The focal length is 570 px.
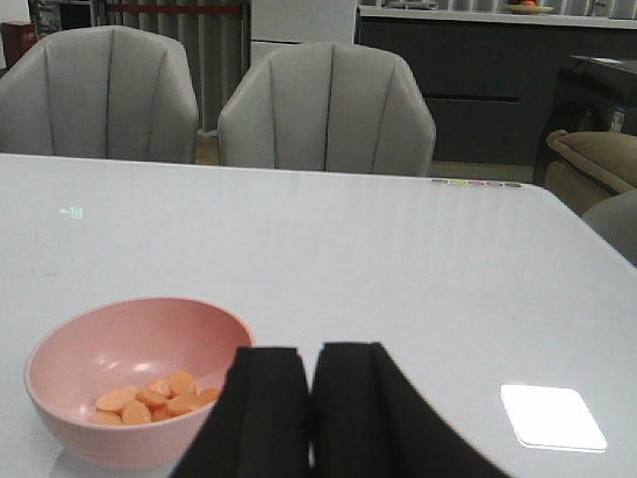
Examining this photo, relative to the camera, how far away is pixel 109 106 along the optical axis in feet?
4.515

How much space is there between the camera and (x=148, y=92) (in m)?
1.338

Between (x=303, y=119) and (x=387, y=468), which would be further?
(x=303, y=119)

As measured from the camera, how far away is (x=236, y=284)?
1.833ft

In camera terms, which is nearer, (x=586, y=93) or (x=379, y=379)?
(x=379, y=379)

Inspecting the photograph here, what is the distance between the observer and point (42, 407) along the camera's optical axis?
0.302m

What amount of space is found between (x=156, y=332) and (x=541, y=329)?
13.09 inches

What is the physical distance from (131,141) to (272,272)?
923 mm

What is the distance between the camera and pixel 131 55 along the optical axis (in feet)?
4.430

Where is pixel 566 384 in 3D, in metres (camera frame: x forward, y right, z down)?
(0.450, 0.189, 0.111)

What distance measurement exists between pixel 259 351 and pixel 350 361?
0.058ft

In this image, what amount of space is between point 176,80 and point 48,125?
12.92 inches

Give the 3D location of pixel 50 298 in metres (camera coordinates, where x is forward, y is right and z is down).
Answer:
(0.514, -0.243, 0.054)

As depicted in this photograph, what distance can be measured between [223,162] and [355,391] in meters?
1.200

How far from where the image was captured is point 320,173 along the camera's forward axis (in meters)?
0.903

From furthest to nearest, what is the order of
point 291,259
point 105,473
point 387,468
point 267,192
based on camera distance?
point 267,192 → point 291,259 → point 105,473 → point 387,468

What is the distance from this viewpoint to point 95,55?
4.450 ft

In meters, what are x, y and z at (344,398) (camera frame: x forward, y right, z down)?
(0.100, 0.005, 0.028)

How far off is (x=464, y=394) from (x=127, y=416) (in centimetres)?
23.8

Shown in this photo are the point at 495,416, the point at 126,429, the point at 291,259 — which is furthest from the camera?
the point at 291,259

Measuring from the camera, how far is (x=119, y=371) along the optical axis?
0.398 metres

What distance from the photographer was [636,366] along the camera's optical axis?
0.479 metres

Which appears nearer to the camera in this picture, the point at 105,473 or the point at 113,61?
the point at 105,473
